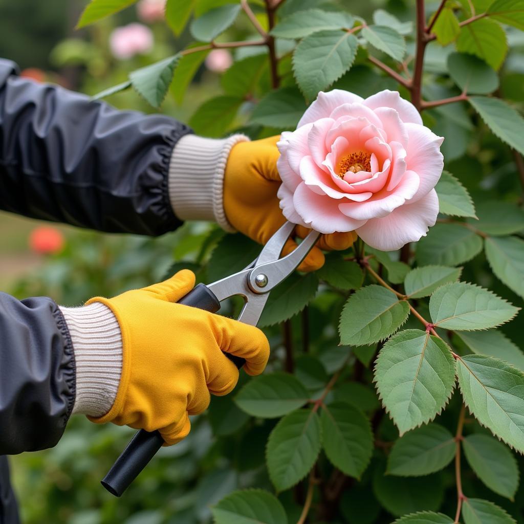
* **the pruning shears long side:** 229 mm
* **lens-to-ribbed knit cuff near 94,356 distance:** 636 mm
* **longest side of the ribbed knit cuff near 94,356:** 75 mm
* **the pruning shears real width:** 62 mm
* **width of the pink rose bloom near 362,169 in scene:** 109 mm
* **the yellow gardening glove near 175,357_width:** 93 mm
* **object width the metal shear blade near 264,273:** 24 mm
